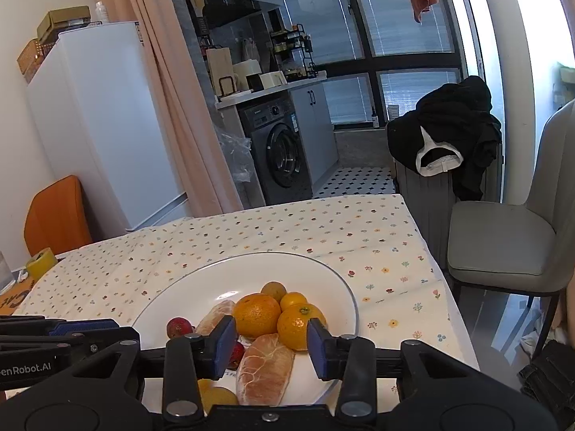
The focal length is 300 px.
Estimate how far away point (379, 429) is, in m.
0.05
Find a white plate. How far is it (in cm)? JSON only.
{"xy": [236, 277], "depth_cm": 30.7}
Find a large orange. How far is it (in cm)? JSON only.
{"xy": [256, 313], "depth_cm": 23.9}
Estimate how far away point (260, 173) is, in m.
1.69
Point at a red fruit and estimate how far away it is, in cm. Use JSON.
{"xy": [178, 326], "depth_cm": 26.2}
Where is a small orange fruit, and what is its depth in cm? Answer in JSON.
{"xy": [293, 320], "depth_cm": 22.1}
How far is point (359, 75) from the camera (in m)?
2.21
